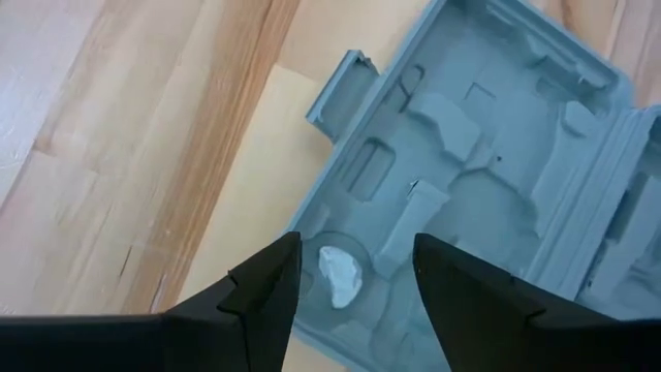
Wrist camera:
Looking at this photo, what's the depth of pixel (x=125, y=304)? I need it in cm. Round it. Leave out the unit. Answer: 16
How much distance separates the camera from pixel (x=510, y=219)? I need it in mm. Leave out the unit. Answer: 179
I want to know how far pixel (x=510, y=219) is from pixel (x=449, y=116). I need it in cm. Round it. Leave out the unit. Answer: 7
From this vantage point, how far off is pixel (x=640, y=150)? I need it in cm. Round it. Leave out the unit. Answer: 17
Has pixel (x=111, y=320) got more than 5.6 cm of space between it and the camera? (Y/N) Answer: N
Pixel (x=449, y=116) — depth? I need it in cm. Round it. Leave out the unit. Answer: 17
